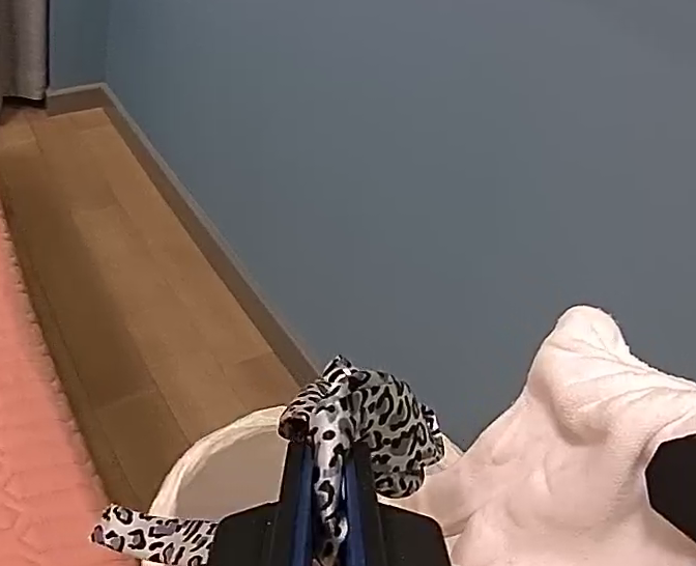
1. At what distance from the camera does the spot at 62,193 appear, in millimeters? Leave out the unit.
1347
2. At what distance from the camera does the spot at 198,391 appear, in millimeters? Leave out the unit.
1033
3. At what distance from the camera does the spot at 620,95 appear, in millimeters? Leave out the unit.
512
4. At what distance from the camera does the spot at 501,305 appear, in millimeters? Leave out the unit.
697
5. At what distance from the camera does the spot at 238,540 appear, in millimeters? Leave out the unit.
88
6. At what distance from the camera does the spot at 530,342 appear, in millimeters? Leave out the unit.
678
